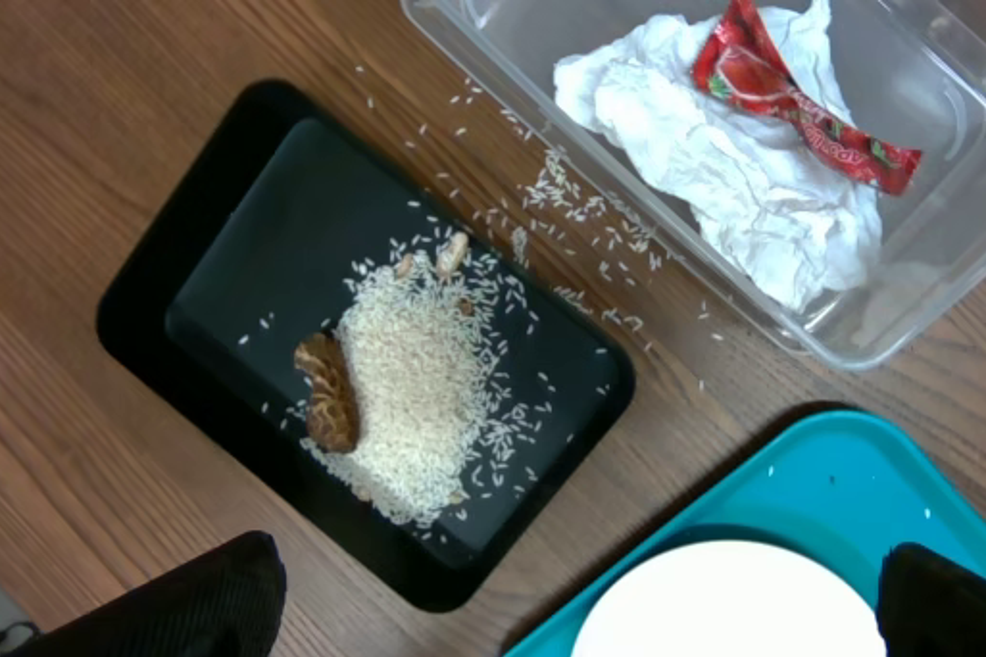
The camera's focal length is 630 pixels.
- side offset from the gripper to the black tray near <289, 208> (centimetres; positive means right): -17.8
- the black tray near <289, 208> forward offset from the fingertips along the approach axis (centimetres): 30.0
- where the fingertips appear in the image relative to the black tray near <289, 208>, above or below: below
